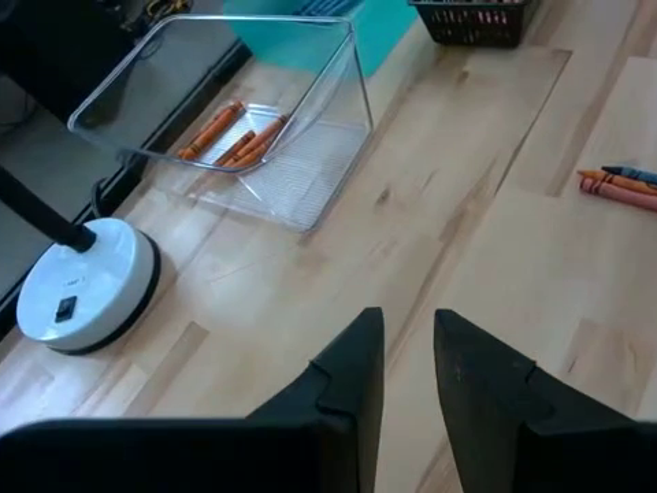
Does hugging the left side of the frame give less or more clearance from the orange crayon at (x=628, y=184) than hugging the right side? more
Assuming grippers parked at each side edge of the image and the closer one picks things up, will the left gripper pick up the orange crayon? no
